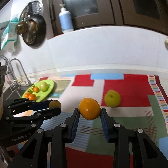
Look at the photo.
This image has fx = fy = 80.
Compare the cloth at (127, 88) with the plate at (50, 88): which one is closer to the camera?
the cloth
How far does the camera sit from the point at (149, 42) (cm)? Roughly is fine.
24 centimeters
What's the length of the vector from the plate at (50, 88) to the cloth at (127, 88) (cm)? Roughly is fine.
36 centimeters
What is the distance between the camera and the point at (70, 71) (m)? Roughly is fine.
0.44 meters
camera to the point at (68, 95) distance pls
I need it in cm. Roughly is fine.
33 centimeters
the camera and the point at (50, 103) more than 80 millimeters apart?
yes
